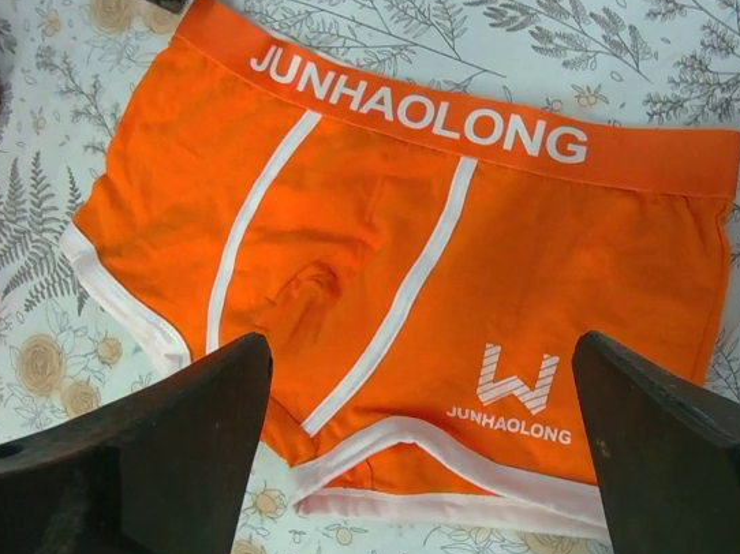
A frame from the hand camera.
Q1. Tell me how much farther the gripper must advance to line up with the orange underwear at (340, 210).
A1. 5.7 inches

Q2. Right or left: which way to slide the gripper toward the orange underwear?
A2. left

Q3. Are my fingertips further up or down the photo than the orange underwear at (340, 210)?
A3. down

